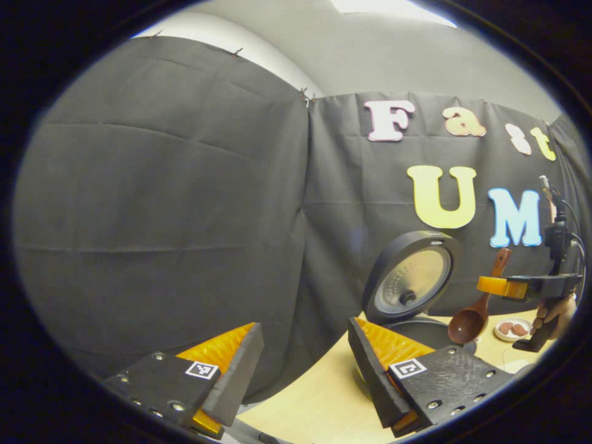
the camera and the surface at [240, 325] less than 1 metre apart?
Yes
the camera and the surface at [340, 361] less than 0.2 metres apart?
No
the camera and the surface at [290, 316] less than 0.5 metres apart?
No
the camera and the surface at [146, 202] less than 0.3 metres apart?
No
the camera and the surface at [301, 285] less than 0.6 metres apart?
No
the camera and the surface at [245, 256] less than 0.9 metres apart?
Yes
